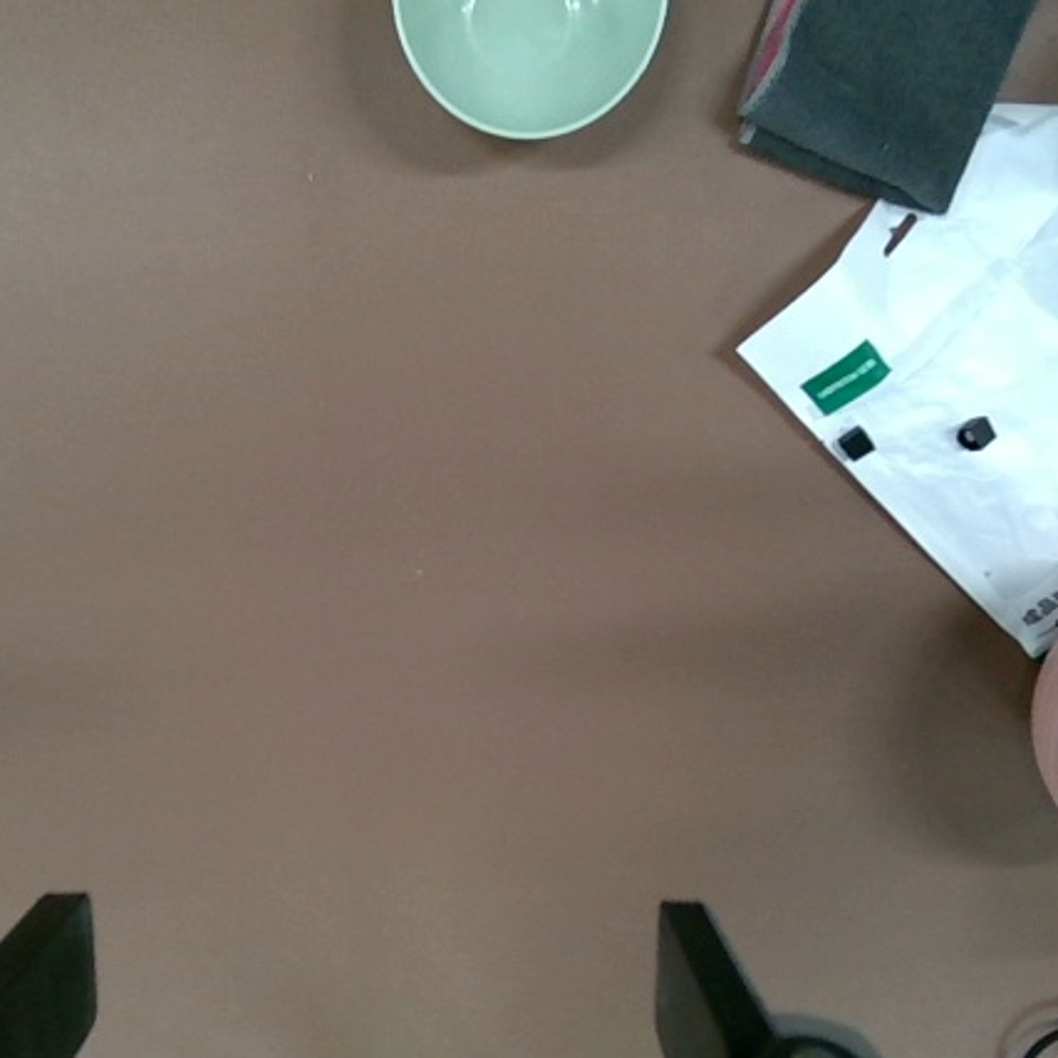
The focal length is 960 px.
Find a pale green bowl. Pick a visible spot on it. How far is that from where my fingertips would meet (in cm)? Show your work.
Where the fingertips would meet: at (384, 923), depth ≈ 16.4 cm
Pale green bowl: at (526, 55), depth ≈ 45.9 cm
Ahead = object depth - fingertip depth = 45.9 - 16.4 = 29.5 cm
Right of the fingertips ≈ 4.9 cm
Down from the fingertips ≈ -30.9 cm
Total distance = sqrt(ahead^2 + right^2 + down^2) = sqrt(29.5^2 + 4.9^2 + (-30.9)^2) = 43.0 cm
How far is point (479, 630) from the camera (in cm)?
55.1
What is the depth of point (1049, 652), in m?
0.56
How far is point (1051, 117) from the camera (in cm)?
47.9
